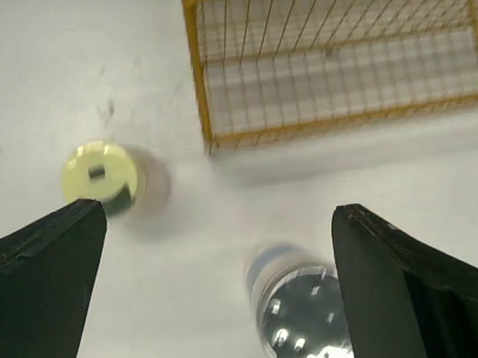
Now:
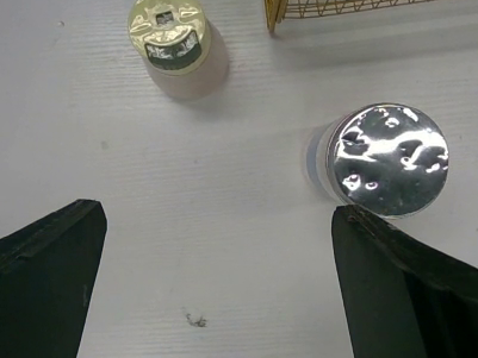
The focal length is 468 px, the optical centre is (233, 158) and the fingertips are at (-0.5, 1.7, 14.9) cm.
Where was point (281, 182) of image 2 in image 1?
[225, 300]
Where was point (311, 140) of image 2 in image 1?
[252, 258]
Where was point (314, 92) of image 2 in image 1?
[252, 208]
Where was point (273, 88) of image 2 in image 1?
[213, 207]
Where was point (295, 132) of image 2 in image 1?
[235, 250]
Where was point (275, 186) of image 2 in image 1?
[219, 304]
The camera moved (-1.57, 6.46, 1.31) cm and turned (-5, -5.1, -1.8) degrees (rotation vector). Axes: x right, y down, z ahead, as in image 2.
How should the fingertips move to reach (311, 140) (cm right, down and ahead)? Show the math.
In image 1: (252, 258)
Lens distortion: small
Corrected for the turn = (252, 258) rotated by (5, 5.1, 1.8) degrees = (291, 218)
Shift in y = 218 - 140 = 78 px
Pixels from centre = 218 - 158 = 60 px
Depth = (focal length · move down - pixels from centre · move ahead) / shift = (468 · 6.46 - 60 · 1.31) / 78 = (3023.28 - 78.6) / 78 = 2944.68 / 78 = 37.8 cm
Right of the camera = (x - centre x) · depth / focal length = (311 - 233) · 37.8 / 468 = 6.3 cm
Down from the camera = (y - centre y) · depth / focal length = (140 - 158) · 37.8 / 468 = -1.5 cm
From the fingertips = (right, down, depth) - fingertips = (6.3, -1.5, 37.8) - (-0.5, 1.7, 14.9) = (6.8, -3.2, 22.9) cm
Between the fingers? no
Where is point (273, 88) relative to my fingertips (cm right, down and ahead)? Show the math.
In image 1: (213, 207)
Lens distortion: small
Corrected for the turn = (213, 207) rotated by (5, 5.1, 1.8) degrees = (254, 166)
Shift in y = 166 - 88 = 78 px
Pixels from centre = 166 - 158 = 8 px
Depth = (focal length · move down - pixels from centre · move ahead) / shift = (468 · 6.46 - 8 · 1.31) / 78 = (3023.28 - 10.48) / 78 = 3012.8 / 78 = 38.6 cm
Right of the camera = (x - centre x) · depth / focal length = (273 - 233) · 38.6 / 468 = 3.3 cm
Down from the camera = (y - centre y) · depth / focal length = (88 - 158) · 38.6 / 468 = -5.8 cm
From the fingertips = (right, down, depth) - fingertips = (3.3, -5.8, 38.6) - (-0.5, 1.7, 14.9) = (3.8, -7.5, 23.7) cm
Between the fingers? no
